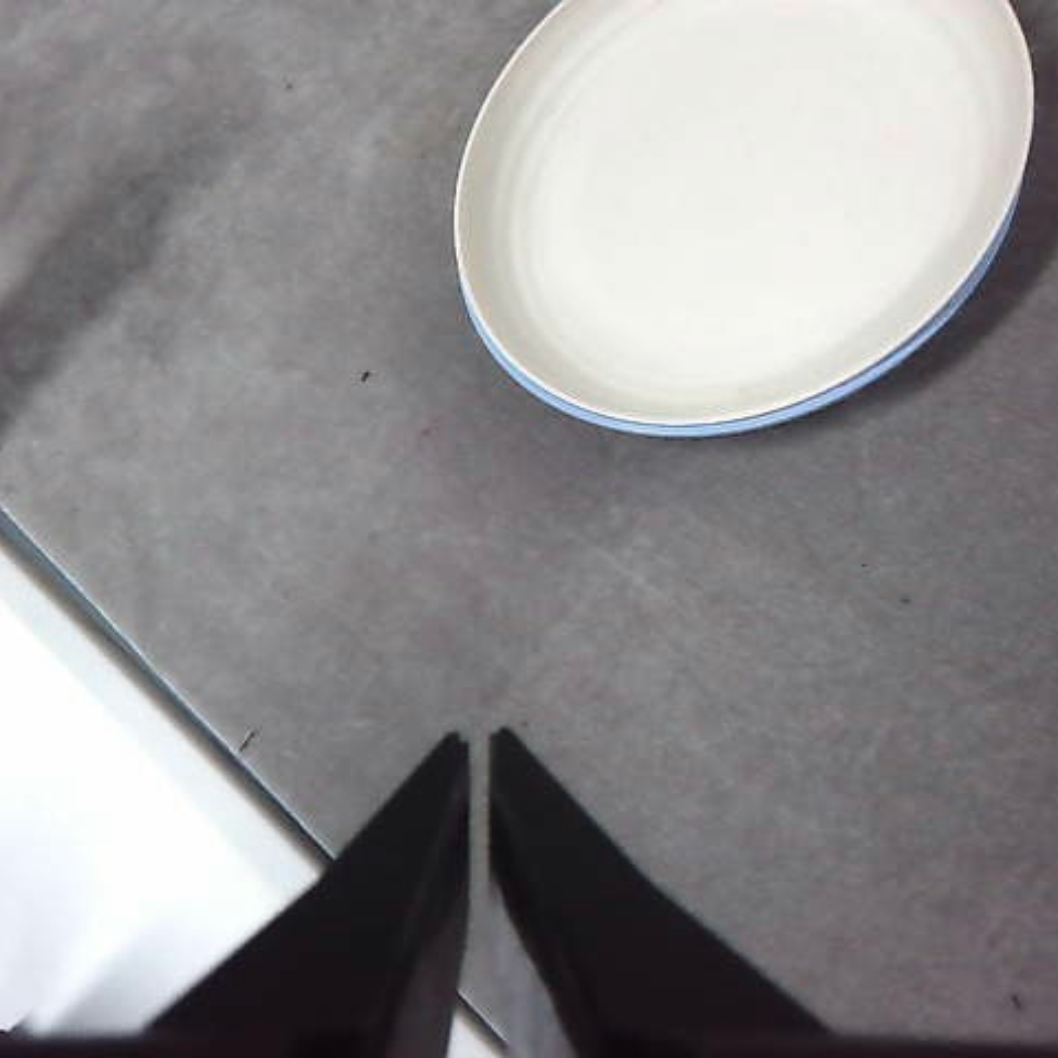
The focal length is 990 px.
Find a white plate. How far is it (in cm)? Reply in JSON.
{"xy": [728, 203], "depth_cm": 37.5}
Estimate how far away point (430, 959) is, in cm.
8.9
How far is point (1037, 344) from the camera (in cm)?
32.1
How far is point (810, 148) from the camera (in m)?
0.368
